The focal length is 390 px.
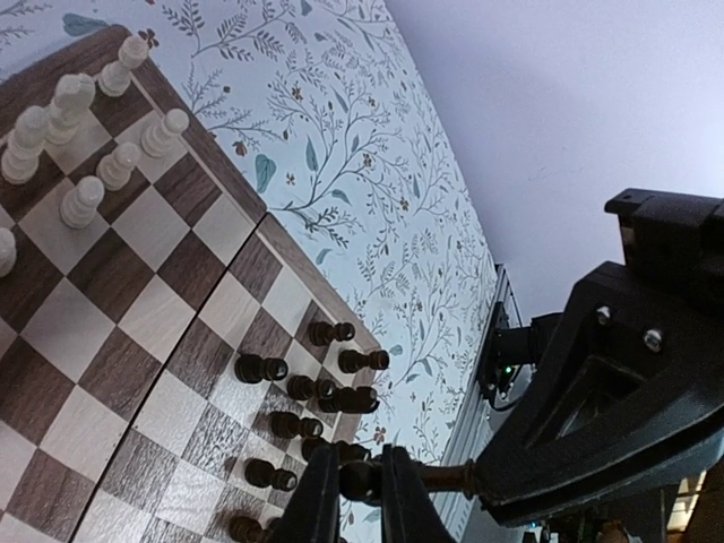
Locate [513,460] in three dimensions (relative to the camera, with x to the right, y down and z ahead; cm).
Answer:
(4.1, 5.2, 8.9)

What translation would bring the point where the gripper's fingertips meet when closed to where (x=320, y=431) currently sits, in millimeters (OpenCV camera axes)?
(-20, 34, 94)

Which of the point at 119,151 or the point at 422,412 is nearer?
the point at 119,151

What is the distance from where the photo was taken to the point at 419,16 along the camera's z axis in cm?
58.2

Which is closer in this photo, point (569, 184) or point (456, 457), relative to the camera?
point (456, 457)

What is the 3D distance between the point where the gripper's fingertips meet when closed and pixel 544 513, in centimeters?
5.5

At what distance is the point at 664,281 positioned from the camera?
3.86 inches

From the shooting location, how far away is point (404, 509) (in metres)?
0.063

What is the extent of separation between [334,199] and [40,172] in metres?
0.235

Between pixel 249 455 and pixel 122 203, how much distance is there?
138 mm

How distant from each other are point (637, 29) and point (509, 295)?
57.2 centimetres

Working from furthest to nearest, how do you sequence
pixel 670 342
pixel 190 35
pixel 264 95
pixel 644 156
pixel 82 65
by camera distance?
pixel 644 156 > pixel 264 95 > pixel 190 35 > pixel 82 65 > pixel 670 342

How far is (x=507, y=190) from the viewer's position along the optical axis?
0.682m

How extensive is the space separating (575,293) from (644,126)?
0.620m

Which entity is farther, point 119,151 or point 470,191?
point 470,191

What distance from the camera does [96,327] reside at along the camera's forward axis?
0.130 m

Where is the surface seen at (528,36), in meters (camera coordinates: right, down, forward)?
(0.286, -0.386, 0.528)

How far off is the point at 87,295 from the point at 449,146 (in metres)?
0.607

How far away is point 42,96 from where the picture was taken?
0.387 feet

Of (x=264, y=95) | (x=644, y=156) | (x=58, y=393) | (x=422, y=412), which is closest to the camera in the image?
(x=58, y=393)

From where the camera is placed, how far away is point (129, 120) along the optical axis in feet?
0.509

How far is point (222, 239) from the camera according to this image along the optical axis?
19.3 cm

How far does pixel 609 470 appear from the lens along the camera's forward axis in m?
0.080

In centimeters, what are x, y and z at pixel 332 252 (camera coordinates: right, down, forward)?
(-2.2, -1.1, 30.9)

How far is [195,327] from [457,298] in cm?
40.6

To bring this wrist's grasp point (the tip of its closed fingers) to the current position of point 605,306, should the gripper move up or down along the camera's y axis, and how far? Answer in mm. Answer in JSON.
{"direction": "up", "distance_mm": 39}

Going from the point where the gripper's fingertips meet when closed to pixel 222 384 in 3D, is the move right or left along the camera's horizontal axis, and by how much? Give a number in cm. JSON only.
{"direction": "left", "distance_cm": 6.7}
